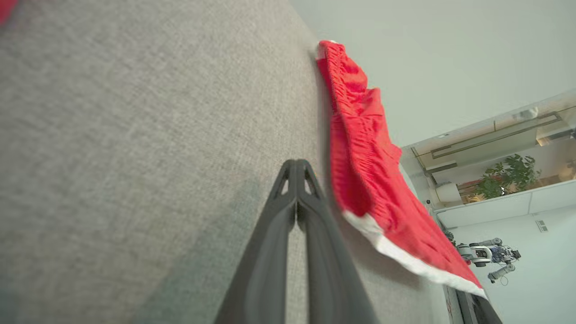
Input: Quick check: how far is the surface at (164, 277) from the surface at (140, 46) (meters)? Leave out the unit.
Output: 0.082
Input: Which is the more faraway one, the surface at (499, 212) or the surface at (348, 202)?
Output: surface at (499, 212)
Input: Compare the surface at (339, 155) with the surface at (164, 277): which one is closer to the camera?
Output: surface at (164, 277)
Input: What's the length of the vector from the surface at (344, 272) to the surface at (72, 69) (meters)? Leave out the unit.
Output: 0.098
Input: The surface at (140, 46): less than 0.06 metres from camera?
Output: Nope.
